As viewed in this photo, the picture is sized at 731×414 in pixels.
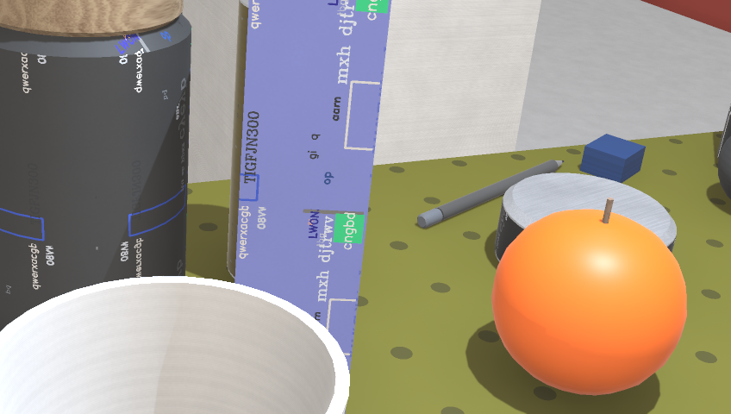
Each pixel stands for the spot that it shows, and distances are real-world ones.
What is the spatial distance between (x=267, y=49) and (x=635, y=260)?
172 mm

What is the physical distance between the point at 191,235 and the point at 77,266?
150mm

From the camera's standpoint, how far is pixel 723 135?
644 mm

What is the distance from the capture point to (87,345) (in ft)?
0.78

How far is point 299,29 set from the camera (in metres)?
0.28

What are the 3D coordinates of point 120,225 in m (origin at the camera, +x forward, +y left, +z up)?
(0.346, 0.085, -0.006)

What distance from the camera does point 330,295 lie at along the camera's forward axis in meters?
0.32

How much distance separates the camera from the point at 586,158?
0.62 m

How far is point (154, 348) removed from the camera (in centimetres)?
24.7

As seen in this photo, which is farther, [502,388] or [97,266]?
[502,388]

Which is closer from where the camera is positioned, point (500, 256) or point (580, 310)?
point (580, 310)

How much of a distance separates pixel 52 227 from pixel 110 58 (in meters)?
0.06

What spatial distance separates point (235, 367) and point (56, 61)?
12.6 centimetres

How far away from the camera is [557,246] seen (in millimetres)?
381

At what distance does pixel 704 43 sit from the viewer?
4.08m

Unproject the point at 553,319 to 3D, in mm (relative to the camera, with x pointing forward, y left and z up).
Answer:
(373, -70, -42)

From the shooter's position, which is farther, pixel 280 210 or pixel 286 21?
pixel 280 210
